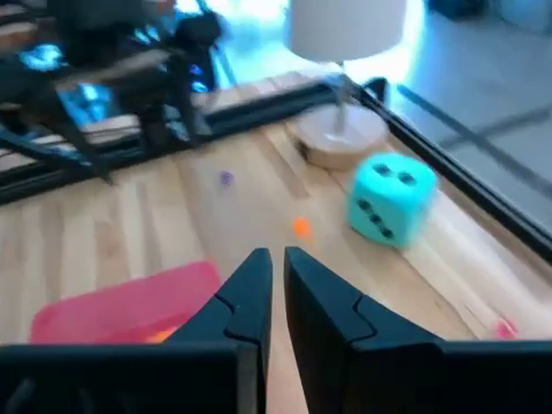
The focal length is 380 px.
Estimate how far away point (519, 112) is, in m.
2.063
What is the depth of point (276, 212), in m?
0.520
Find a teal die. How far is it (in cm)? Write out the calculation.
Pixel: (396, 182)
Edges: (371, 238), (406, 157)
Apparent span = sqrt((406 - 371)^2 + (238 - 157)^2) = 88 px
Real span: about 10.5 cm
Distance = focal length * real span / apparent span = 380 * 10.5 / 88 = 45.3 cm
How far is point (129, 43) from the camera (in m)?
0.284
